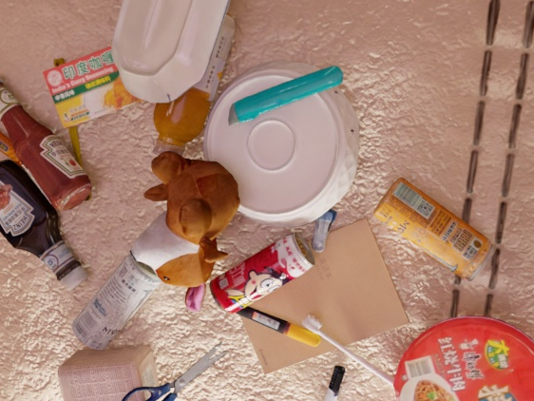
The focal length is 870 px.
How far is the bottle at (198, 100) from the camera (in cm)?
106.9
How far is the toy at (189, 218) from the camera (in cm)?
108.1
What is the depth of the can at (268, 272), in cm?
112.0
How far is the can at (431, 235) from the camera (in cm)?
106.4
